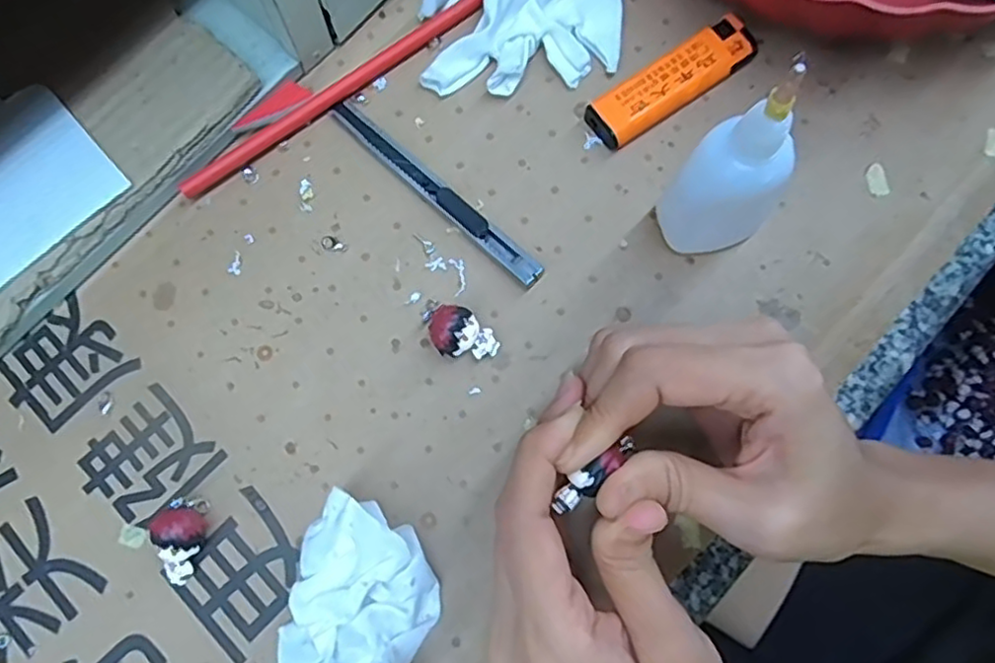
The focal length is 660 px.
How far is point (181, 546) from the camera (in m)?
0.25
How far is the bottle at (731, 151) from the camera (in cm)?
24.4
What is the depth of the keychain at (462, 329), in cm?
27.4
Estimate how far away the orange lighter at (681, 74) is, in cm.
29.9
